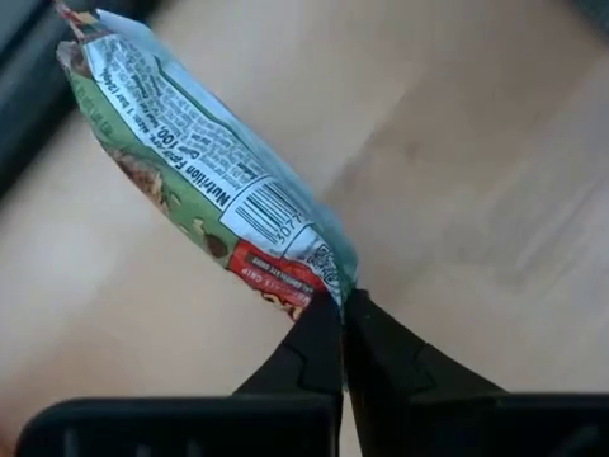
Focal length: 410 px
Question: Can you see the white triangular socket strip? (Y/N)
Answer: N

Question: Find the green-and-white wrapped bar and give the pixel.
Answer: (204,178)

